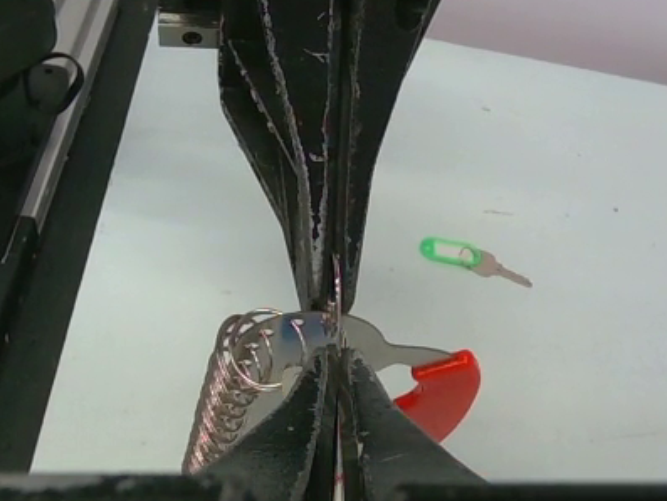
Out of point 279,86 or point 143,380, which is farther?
point 143,380

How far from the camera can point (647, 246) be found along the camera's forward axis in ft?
1.878

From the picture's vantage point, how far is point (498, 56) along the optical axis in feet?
2.337

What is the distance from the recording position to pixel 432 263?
50.8 cm

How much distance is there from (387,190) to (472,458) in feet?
0.769

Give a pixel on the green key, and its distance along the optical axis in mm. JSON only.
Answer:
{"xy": [451, 251], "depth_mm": 520}

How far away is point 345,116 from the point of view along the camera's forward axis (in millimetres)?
164

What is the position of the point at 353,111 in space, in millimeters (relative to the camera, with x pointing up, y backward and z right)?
(34, -163, 5)

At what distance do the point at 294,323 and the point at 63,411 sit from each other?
0.259 meters

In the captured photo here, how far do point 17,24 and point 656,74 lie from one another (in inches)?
27.97

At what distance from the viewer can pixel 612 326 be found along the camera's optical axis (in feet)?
1.652

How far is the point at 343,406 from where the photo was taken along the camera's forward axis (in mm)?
109

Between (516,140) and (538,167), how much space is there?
0.037m

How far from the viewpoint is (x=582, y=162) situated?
0.629m

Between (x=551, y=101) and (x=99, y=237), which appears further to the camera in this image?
(x=551, y=101)

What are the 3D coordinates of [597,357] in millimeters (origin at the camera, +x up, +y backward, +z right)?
(-79, -481, 196)

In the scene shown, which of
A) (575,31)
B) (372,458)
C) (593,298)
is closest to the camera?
(372,458)

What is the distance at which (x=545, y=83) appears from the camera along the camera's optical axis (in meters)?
0.699
